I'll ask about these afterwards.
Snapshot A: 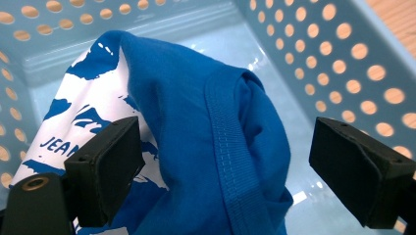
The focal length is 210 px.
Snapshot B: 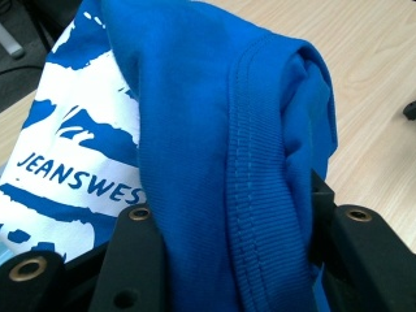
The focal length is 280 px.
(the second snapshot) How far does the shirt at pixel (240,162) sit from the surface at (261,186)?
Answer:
Around 0.8 centimeters.
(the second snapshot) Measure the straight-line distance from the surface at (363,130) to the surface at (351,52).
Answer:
Around 13.7 centimeters.
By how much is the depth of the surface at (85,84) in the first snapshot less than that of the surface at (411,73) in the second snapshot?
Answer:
23.8 centimeters.
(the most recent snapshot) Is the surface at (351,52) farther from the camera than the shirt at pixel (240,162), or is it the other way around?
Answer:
The surface at (351,52).
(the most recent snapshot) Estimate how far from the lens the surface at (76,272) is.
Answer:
Around 6.5 centimeters.
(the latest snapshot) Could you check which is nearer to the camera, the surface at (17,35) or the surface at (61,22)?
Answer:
The surface at (61,22).
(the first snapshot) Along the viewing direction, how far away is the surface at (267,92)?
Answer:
Around 18.2 centimeters.
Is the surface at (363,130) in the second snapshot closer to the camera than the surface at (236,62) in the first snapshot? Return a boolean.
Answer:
False
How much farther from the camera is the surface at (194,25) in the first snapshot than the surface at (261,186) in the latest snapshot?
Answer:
12.8 centimeters.
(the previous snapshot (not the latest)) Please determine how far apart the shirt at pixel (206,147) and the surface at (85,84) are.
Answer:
Around 9.9 centimeters.
